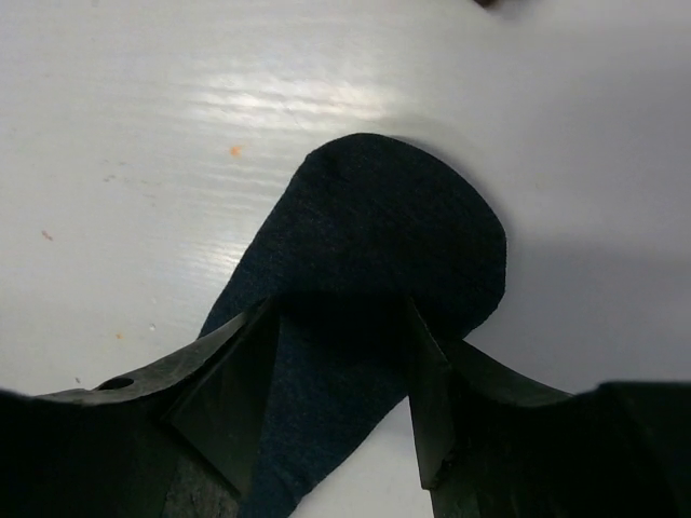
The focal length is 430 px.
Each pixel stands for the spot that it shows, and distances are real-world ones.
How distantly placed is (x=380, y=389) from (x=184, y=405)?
0.320ft

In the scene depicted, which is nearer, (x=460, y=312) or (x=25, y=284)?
(x=460, y=312)

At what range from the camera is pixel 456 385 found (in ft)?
0.24

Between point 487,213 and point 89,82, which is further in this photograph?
point 89,82

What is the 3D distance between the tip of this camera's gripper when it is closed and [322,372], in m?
0.03

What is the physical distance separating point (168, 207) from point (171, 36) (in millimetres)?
61

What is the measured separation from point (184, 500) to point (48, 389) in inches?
7.73

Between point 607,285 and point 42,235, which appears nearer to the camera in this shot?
point 607,285

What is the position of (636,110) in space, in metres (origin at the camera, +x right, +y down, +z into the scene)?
(0.077, -0.040, 0.115)

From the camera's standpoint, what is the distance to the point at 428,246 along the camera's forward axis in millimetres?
136

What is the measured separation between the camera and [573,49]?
11.5cm

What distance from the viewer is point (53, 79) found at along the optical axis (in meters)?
0.16

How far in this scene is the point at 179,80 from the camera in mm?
149

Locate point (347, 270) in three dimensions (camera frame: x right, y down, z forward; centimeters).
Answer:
(-0.2, 0.5, 14.4)

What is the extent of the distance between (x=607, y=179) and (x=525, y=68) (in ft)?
0.13

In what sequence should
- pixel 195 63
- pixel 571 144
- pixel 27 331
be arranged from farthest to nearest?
pixel 27 331 → pixel 195 63 → pixel 571 144

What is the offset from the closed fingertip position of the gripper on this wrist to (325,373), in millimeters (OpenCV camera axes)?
(-5, 25, 9)

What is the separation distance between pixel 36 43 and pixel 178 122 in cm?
6.7

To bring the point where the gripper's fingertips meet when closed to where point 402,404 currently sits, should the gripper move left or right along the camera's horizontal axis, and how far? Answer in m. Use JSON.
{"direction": "right", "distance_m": 0.024}

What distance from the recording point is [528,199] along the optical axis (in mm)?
129

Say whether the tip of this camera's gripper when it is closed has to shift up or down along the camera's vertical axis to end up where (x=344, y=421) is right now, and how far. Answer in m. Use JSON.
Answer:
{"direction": "down", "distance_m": 0.045}

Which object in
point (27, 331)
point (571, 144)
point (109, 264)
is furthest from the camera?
point (27, 331)

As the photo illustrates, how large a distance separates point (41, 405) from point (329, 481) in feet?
0.55

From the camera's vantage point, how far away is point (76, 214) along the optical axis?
0.18 metres

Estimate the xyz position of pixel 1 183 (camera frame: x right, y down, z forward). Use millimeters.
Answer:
(-157, -33, 187)

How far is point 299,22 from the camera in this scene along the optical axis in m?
0.13

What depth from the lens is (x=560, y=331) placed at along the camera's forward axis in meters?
0.14
